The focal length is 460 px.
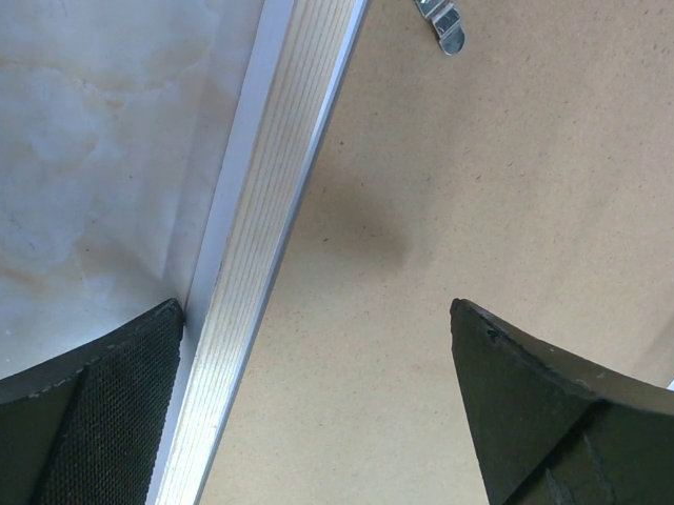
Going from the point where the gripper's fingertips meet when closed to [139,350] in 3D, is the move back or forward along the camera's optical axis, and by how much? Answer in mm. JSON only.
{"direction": "back", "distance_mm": 40}

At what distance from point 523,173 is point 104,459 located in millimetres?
161

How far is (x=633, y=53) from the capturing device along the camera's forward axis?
0.169 metres

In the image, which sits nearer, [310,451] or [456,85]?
[456,85]

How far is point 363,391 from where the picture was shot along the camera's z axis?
0.198m

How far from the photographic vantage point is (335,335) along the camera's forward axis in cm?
17.4

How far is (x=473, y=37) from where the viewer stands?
0.452 ft

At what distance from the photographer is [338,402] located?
0.640 feet

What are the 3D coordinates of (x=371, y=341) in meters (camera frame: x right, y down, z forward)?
(0.013, 0.036, 0.184)

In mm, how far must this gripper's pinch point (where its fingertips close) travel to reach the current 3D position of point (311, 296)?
12

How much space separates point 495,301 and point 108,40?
0.174m

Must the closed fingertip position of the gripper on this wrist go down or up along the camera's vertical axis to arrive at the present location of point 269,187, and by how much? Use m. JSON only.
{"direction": "up", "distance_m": 0.038}

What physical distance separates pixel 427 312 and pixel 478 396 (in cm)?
6.6

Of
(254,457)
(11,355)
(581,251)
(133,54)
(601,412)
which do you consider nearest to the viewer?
(601,412)

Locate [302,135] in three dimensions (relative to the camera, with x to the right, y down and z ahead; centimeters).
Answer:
(-1.0, -3.3, 13.0)

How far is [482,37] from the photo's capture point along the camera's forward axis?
0.139 meters

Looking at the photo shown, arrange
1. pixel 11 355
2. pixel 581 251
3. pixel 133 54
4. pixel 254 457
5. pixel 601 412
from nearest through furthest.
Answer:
pixel 601 412
pixel 133 54
pixel 11 355
pixel 254 457
pixel 581 251

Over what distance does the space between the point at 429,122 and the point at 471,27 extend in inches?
1.15

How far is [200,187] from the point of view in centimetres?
13.2

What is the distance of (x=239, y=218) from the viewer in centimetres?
13.2

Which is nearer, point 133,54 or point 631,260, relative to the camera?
point 133,54

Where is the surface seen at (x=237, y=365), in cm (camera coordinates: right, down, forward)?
(-3.6, 4.1, 16.2)

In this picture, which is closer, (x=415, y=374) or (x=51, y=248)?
(x=51, y=248)

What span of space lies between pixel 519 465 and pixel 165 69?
0.125m

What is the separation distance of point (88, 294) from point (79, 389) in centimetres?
6.1

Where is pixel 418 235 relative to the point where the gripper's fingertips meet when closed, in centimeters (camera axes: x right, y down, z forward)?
(3.6, -2.6, 1.8)

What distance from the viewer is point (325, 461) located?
0.697ft
